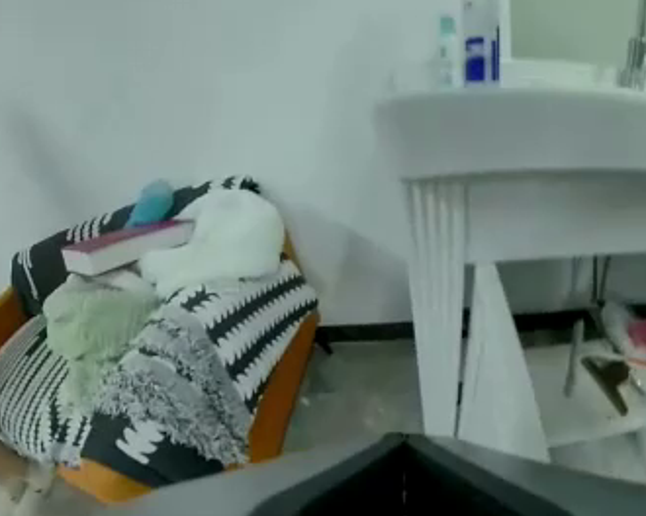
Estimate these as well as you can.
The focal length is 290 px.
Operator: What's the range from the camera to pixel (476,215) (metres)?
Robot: Estimated at 0.212 m.
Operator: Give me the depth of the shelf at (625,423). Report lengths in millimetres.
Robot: 333 mm.
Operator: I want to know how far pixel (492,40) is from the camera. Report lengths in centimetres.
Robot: That's 38.1 cm.
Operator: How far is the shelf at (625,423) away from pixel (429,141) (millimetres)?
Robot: Looks like 687 mm.
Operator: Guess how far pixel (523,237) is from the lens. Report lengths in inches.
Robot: 8.3 in or so.
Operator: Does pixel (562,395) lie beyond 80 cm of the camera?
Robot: No.
